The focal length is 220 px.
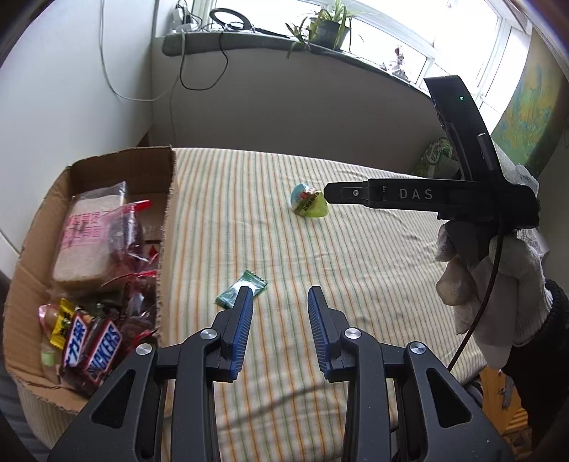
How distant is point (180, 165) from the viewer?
0.289 meters

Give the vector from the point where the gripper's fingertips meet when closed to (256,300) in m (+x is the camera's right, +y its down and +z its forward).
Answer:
(-0.022, 0.025, 0.066)

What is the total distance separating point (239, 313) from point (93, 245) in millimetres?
168

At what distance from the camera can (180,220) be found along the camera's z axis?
0.765 feet

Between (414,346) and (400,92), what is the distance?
0.870m

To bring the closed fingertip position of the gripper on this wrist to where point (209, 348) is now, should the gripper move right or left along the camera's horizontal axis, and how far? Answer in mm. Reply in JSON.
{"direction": "left", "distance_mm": 25}

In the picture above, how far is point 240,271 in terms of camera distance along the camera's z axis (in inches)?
8.39

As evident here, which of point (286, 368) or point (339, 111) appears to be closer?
point (286, 368)

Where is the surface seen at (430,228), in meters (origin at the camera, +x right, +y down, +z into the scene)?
(0.273, -0.013, 0.331)

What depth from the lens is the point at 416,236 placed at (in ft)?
1.005

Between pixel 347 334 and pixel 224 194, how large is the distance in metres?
0.237

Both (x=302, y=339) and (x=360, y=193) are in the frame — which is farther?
(x=302, y=339)

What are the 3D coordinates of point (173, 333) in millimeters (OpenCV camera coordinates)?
(-92, 83, 158)

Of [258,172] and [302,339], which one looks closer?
[302,339]

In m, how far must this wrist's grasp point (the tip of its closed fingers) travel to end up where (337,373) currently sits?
0.072

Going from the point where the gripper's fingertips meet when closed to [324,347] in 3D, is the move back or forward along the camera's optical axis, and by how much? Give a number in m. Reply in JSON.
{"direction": "back", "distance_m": 0.060}

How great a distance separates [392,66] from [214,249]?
101.7cm

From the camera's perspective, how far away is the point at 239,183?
0.289 metres

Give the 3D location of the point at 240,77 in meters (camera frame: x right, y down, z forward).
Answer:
(-0.119, -0.477, 0.526)

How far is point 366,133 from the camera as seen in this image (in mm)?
727

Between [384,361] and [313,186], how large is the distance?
11.13 inches

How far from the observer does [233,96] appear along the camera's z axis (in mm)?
569

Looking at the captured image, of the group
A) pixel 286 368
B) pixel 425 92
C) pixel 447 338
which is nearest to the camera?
pixel 286 368

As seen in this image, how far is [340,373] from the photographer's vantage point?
62 millimetres

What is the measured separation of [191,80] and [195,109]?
0.103 metres

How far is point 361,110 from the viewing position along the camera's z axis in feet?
2.133

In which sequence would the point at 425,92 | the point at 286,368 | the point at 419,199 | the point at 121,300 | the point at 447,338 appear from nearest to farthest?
1. the point at 419,199
2. the point at 121,300
3. the point at 286,368
4. the point at 447,338
5. the point at 425,92
